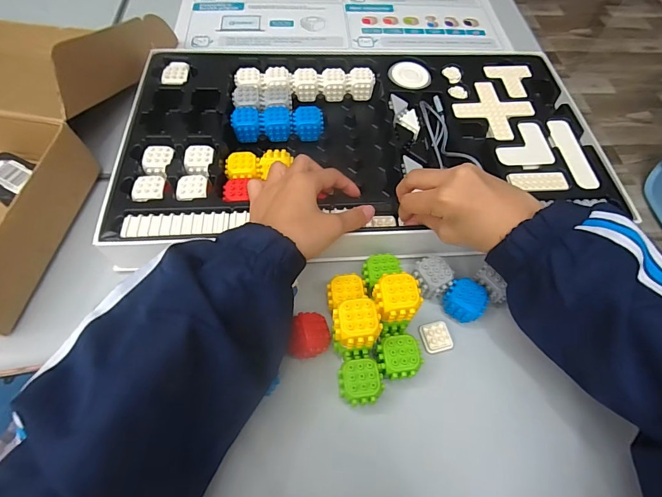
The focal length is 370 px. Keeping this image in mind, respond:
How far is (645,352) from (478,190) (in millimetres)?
152

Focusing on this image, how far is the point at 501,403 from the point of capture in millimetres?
338

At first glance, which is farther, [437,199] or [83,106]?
[83,106]

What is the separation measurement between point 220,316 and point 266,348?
1.78 inches

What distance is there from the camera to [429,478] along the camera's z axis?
0.30m

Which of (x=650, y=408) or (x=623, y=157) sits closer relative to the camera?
(x=650, y=408)

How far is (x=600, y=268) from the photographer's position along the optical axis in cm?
24.5

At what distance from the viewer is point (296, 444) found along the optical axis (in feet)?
1.03

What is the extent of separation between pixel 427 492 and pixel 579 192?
33.9 cm

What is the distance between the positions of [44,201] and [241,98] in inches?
9.35

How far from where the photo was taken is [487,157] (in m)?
0.42

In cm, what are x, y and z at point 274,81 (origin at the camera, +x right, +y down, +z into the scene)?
(-7.4, -21.7, 47.6)

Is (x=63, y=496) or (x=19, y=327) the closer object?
(x=63, y=496)

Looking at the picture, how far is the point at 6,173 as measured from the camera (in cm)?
39.8

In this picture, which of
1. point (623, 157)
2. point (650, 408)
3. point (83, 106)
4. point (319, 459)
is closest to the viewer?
point (650, 408)

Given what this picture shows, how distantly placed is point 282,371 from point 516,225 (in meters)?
0.24

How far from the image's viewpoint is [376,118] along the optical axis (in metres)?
0.48

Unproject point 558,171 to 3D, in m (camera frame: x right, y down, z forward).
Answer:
(0.260, -0.088, 0.406)

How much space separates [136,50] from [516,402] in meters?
0.60

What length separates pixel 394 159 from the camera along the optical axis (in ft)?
1.34

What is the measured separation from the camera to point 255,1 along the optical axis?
2.047 feet

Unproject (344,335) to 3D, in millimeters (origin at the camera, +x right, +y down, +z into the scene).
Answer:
(11, 66, 280)

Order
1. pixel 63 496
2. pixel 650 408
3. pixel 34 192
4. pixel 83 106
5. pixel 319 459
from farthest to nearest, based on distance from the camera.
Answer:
pixel 83 106 > pixel 34 192 > pixel 319 459 > pixel 650 408 > pixel 63 496
